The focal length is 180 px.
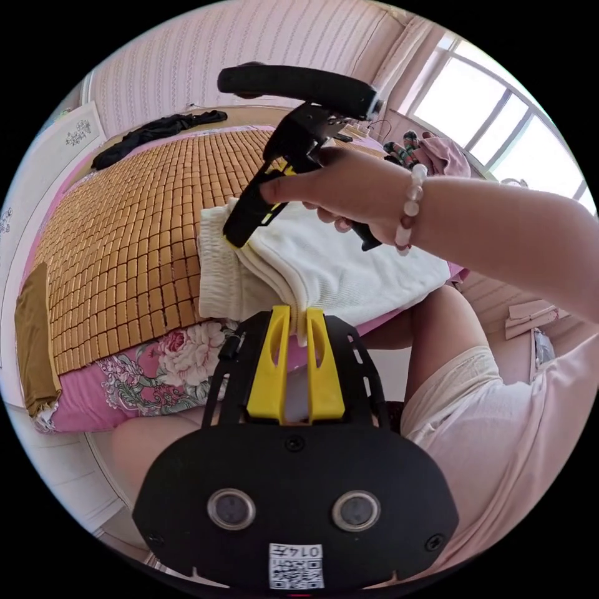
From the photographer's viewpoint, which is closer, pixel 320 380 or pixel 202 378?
pixel 320 380

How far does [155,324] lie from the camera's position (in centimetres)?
19.8

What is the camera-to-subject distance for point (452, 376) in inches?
8.49

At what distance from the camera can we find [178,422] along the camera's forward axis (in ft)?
0.62

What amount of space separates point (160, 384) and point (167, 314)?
3.86 inches

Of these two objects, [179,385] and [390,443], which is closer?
[390,443]

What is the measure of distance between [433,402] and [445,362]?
81mm

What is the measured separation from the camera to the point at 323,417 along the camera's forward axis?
6.0 centimetres

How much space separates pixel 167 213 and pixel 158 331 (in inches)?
9.72

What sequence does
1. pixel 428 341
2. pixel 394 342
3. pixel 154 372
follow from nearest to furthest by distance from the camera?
pixel 154 372 → pixel 428 341 → pixel 394 342

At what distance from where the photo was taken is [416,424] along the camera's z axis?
20.9cm

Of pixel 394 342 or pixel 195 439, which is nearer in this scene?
pixel 195 439

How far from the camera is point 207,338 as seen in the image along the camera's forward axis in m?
0.22

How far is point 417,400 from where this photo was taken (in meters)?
0.24

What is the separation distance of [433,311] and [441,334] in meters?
0.07

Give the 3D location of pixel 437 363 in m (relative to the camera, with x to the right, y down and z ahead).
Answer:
(0.256, 0.108, 0.262)

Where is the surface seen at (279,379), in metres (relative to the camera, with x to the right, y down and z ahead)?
(-0.009, 0.032, 0.072)

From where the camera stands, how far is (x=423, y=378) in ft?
0.88

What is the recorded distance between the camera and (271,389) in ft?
0.22

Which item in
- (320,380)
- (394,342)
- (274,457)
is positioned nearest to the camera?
(274,457)

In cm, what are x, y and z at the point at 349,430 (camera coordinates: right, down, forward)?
(1.6, 4.2, 4.9)

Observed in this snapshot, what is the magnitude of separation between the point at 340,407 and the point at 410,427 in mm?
285

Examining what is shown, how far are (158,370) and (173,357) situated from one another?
0.03m
